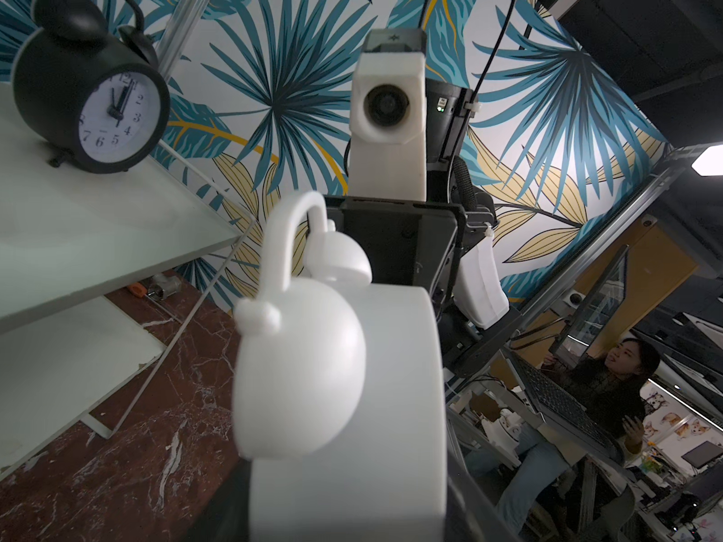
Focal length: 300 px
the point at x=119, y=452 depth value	15.5 inches
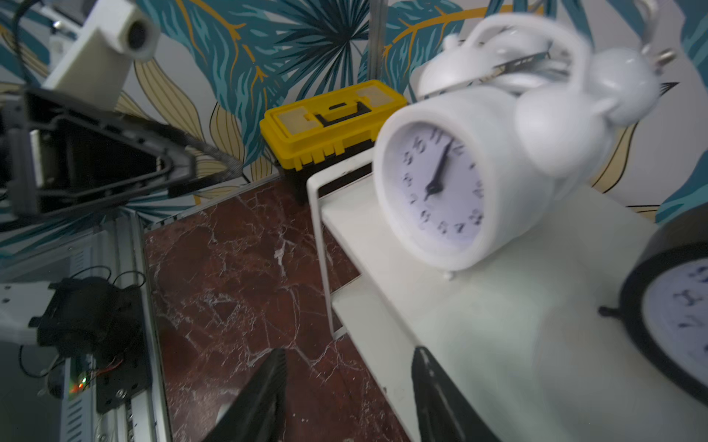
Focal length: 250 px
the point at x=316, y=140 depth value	21.1 inches
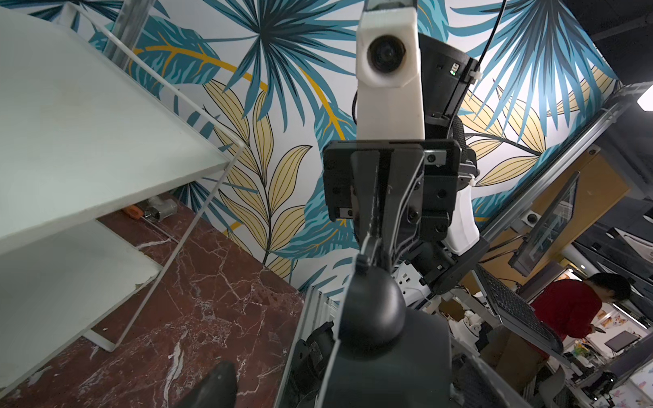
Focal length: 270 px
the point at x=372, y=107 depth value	6.9 inches
